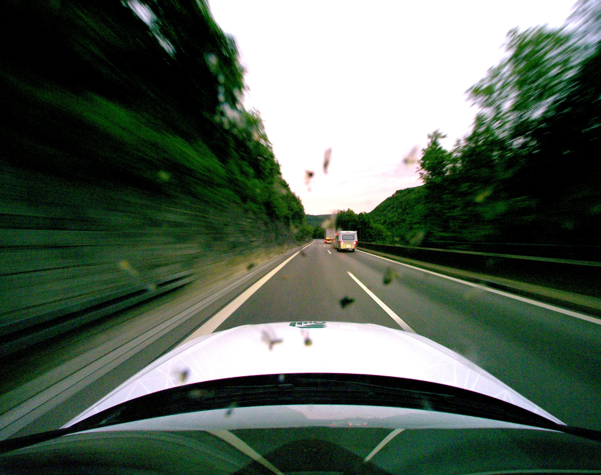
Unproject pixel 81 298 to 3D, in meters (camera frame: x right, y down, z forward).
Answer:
(-3.23, 0.89, 3.25)

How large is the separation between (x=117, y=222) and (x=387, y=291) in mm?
6550

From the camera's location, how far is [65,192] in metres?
3.62

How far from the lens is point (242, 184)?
14667 millimetres

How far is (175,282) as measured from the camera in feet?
17.4

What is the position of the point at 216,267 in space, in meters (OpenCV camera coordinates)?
(-3.03, 1.08, 7.76)

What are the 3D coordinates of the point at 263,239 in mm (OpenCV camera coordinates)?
(-3017, 241, 16435)

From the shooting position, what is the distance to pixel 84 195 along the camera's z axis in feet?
13.0

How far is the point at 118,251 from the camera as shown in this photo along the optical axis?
418cm

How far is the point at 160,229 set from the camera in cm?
566

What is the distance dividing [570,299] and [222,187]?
13.0m

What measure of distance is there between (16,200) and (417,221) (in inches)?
1304

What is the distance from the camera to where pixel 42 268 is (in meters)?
2.99

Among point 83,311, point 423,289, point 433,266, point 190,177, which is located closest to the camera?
point 83,311

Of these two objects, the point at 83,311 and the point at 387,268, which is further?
the point at 387,268

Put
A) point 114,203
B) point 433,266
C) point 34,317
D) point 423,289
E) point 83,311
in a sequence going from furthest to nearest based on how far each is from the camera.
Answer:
1. point 433,266
2. point 423,289
3. point 114,203
4. point 83,311
5. point 34,317

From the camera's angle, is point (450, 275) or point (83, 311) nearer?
point (83, 311)

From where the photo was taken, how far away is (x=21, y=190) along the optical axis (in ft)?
10.1

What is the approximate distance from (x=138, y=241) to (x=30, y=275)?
1965 mm

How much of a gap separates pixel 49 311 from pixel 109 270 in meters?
1.09

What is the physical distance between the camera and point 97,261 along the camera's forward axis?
146 inches

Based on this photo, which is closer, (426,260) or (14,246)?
(14,246)

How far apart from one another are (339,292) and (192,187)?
6324 mm
